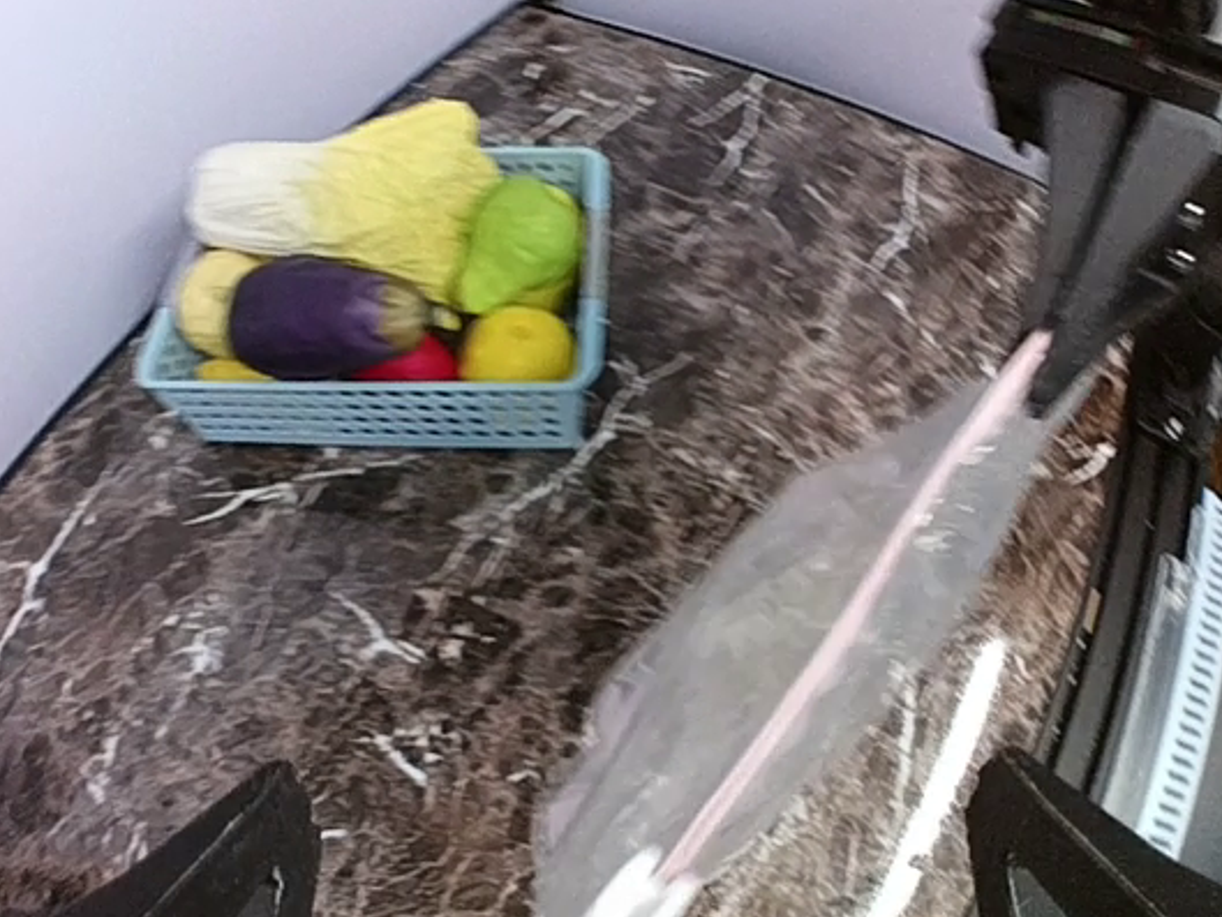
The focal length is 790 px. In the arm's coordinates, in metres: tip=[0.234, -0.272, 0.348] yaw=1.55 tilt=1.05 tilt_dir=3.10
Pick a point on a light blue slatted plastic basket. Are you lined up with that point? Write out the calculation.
Light blue slatted plastic basket: at (336, 412)
Going straight down, the gripper lands at: (621, 875)
Offset right in the picture ≈ -0.173 m
Offset up in the picture ≈ 0.254 m
Picture right, in the arm's axes = (cos(yaw), sin(yaw)) = (cos(1.55), sin(1.55)) = (0.021, 1.000)
Picture up, in the arm's axes = (-sin(yaw), cos(yaw)) = (-1.000, 0.021)
Move = offset right * picture right + offset up * picture up = -0.173 * (0.021, 1.000) + 0.254 * (-1.000, 0.021) = (-0.258, -0.168) m
New position = tip + move = (0.234, -0.272) + (-0.258, -0.168) = (-0.024, -0.440) m
Distance to move = sqrt((-0.258)^2 + (-0.168)^2) = 0.308 m
Lined up (within 0.02 m)? 0.308 >= 0.02, so no
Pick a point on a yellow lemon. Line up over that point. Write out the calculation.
Yellow lemon: at (516, 343)
Going straight down, the gripper lands at: (621, 875)
Offset right in the picture ≈ -0.061 m
Offset up in the picture ≈ 0.286 m
Picture right, in the arm's axes = (cos(yaw), sin(yaw)) = (cos(1.55), sin(1.55)) = (0.021, 1.000)
Picture up, in the arm's axes = (-sin(yaw), cos(yaw)) = (-1.000, 0.021)
Move = offset right * picture right + offset up * picture up = -0.061 * (0.021, 1.000) + 0.286 * (-1.000, 0.021) = (-0.287, -0.055) m
New position = tip + move = (0.234, -0.272) + (-0.287, -0.055) = (-0.053, -0.327) m
Distance to move = sqrt((-0.287)^2 + (-0.055)^2) = 0.292 m
Already lined up (within 0.02 m)? 0.292 >= 0.02, so no
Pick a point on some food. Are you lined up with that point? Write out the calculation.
Food: at (525, 227)
Going straight down, the gripper lands at: (621, 875)
Offset right in the picture ≈ -0.056 m
Offset up in the picture ≈ 0.340 m
Picture right, in the arm's axes = (cos(yaw), sin(yaw)) = (cos(1.55), sin(1.55)) = (0.021, 1.000)
Picture up, in the arm's axes = (-sin(yaw), cos(yaw)) = (-1.000, 0.021)
Move = offset right * picture right + offset up * picture up = -0.056 * (0.021, 1.000) + 0.340 * (-1.000, 0.021) = (-0.341, -0.049) m
New position = tip + move = (0.234, -0.272) + (-0.341, -0.049) = (-0.107, -0.321) m
Distance to move = sqrt((-0.341)^2 + (-0.049)^2) = 0.345 m
Lined up (within 0.02 m)? 0.345 >= 0.02, so no
